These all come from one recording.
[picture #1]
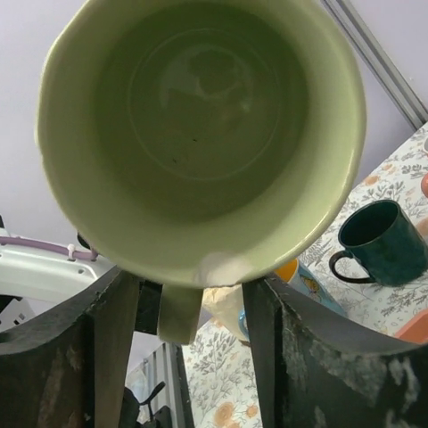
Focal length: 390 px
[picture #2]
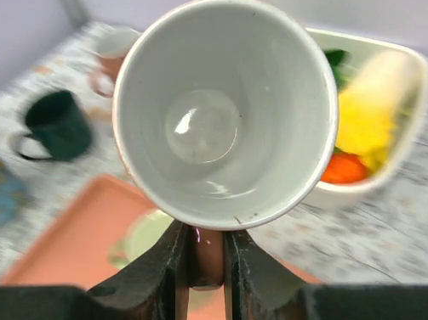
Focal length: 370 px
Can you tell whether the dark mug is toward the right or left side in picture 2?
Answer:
Left
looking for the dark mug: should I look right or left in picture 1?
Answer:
Right
